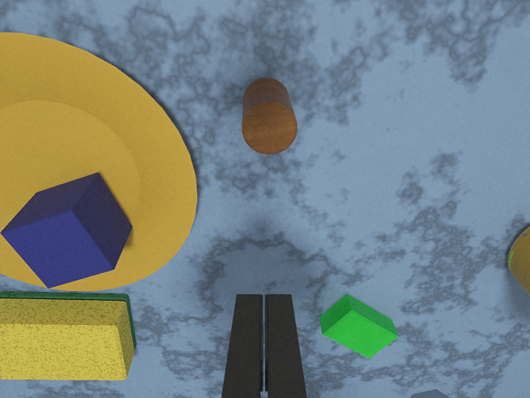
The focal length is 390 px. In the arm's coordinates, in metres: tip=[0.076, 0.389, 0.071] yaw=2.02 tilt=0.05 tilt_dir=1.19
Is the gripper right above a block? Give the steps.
Block: pixel (358, 326)
Where the gripper would land: (258, 175)
Error right in the image: about 0.072 m
Error up in the image: about -0.116 m
Image right, in the arm's axes = (cos(yaw), sin(yaw)) = (cos(2.02), sin(2.02)) = (-0.434, 0.901)
Image up, in the arm's axes = (-sin(yaw), cos(yaw)) = (-0.901, -0.434)
Move = error right * image right + error up * image up = 0.072 * (-0.434, 0.901) + (-0.116) * (-0.901, -0.434) = (0.073, 0.115) m
Goal = tip + move = (0.076, 0.389) + (0.073, 0.115) = (0.149, 0.504) m
Distance to move = sqrt(0.073^2 + 0.115^2) = 0.136 m
Lined up (within 0.02 m)? 0.136 >= 0.02, so no
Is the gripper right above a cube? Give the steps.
Cube: pixel (70, 231)
Where the gripper would land: (258, 175)
Error right in the image: about -0.096 m
Error up in the image: about -0.005 m
Image right, in the arm's axes = (cos(yaw), sin(yaw)) = (cos(2.02), sin(2.02)) = (-0.434, 0.901)
Image up, in the arm's axes = (-sin(yaw), cos(yaw)) = (-0.901, -0.434)
Move = error right * image right + error up * image up = -0.096 * (-0.434, 0.901) + (-0.005) * (-0.901, -0.434) = (0.046, -0.084) m
Goal = tip + move = (0.076, 0.389) + (0.046, -0.084) = (0.122, 0.305) m
Distance to move = sqrt(0.046^2 + (-0.084)^2) = 0.096 m
Lined up (within 0.02 m)? 0.096 >= 0.02, so no
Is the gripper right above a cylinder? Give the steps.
Cylinder: pixel (268, 116)
Where the gripper would land: (258, 175)
Error right in the image: about 0.003 m
Error up in the image: about 0.053 m
Image right, in the arm's axes = (cos(yaw), sin(yaw)) = (cos(2.02), sin(2.02)) = (-0.434, 0.901)
Image up, in the arm's axes = (-sin(yaw), cos(yaw)) = (-0.901, -0.434)
Move = error right * image right + error up * image up = 0.003 * (-0.434, 0.901) + 0.053 * (-0.901, -0.434) = (-0.049, -0.020) m
Goal = tip + move = (0.076, 0.389) + (-0.049, -0.020) = (0.027, 0.369) m
Distance to move = sqrt((-0.049)^2 + (-0.020)^2) = 0.053 m
Lined up (within 0.02 m)? 0.053 >= 0.02, so no
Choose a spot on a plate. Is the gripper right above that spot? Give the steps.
Plate: pixel (84, 135)
Where the gripper would land: (258, 175)
Error right in the image: about -0.096 m
Error up in the image: about 0.029 m
Image right, in the arm's axes = (cos(yaw), sin(yaw)) = (cos(2.02), sin(2.02)) = (-0.434, 0.901)
Image up, in the arm's axes = (-sin(yaw), cos(yaw)) = (-0.901, -0.434)
Move = error right * image right + error up * image up = -0.096 * (-0.434, 0.901) + 0.029 * (-0.901, -0.434) = (0.016, -0.099) m
Goal = tip + move = (0.076, 0.389) + (0.016, -0.099) = (0.092, 0.290) m
Distance to move = sqrt(0.016^2 + (-0.099)^2) = 0.100 m
Lined up (within 0.02 m)? 0.100 >= 0.02, so no
